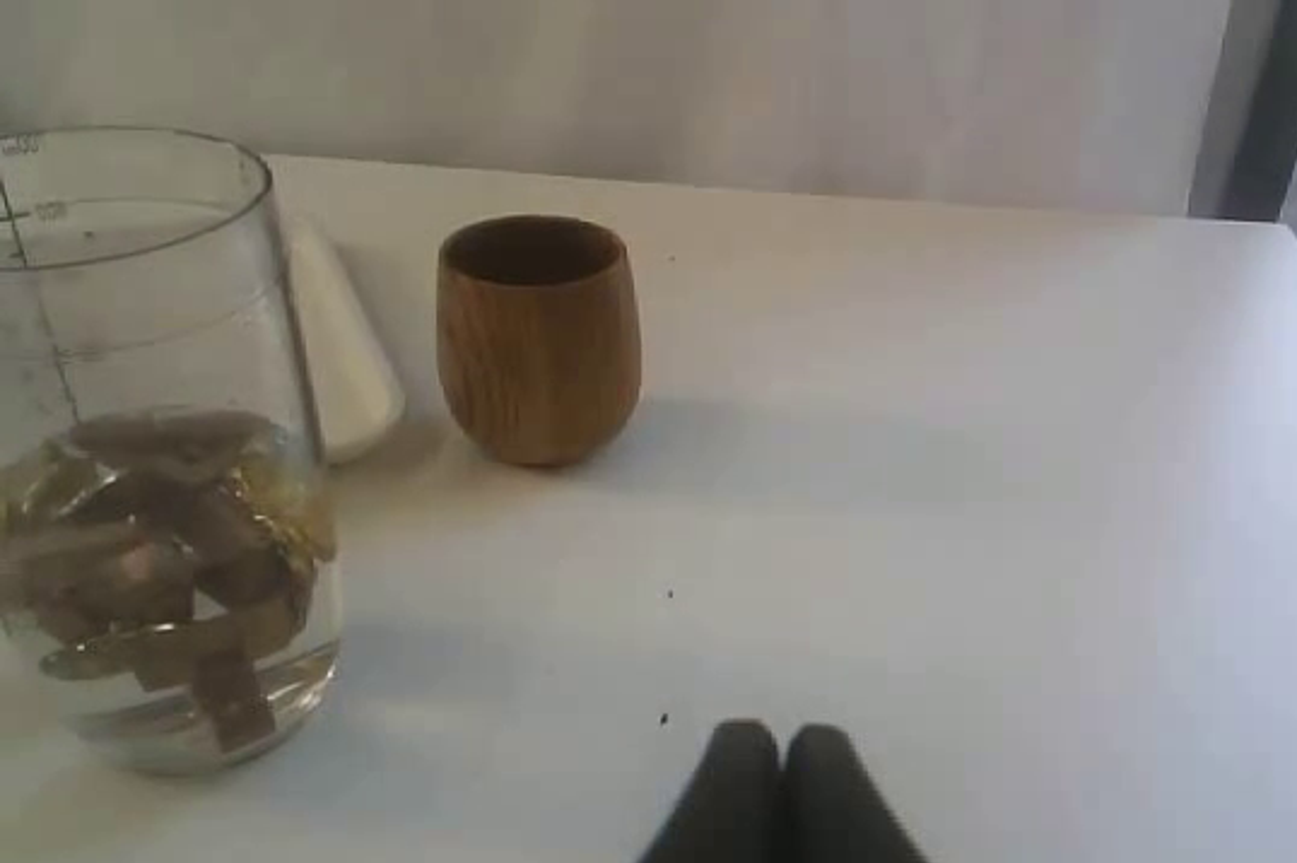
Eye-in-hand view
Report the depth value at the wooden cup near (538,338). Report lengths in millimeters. Around 419 mm
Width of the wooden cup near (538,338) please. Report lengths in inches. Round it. Around 3 in
